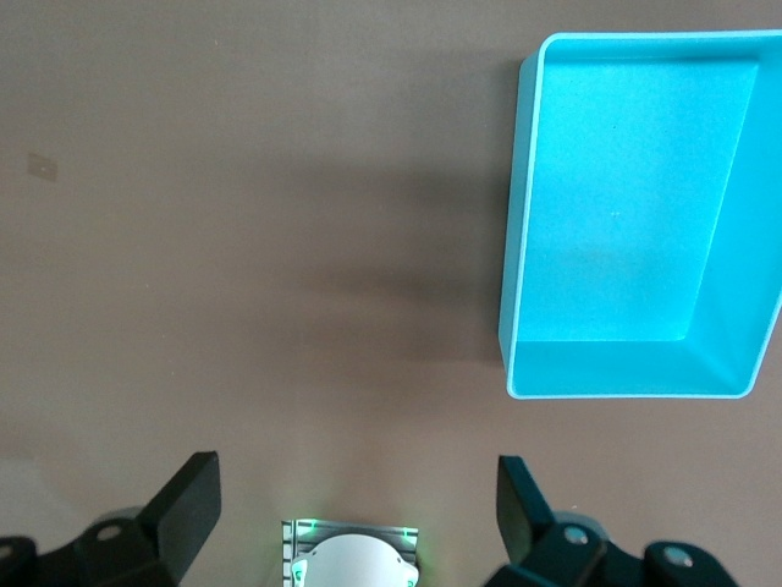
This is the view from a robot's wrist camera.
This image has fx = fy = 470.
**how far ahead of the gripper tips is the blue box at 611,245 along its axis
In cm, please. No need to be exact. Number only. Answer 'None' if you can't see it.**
35

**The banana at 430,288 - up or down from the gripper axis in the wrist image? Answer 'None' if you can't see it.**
None

